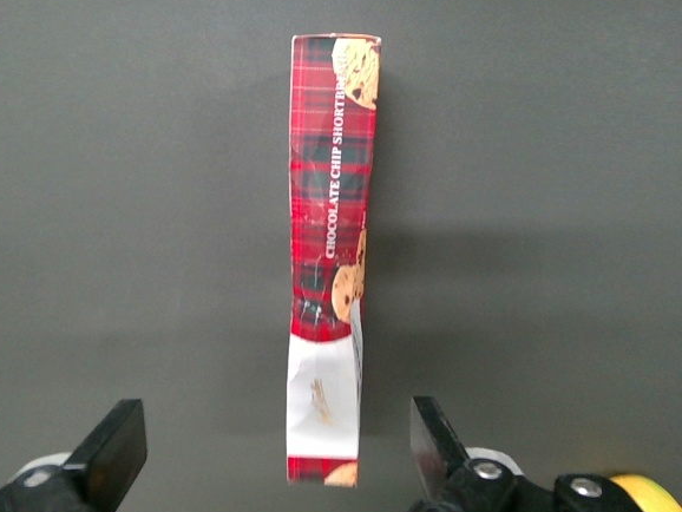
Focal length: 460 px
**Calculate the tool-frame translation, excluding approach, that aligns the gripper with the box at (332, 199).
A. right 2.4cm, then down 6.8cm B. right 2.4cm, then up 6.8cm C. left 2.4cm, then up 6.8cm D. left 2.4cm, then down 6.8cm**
B

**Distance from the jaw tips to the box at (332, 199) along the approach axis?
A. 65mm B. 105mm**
A

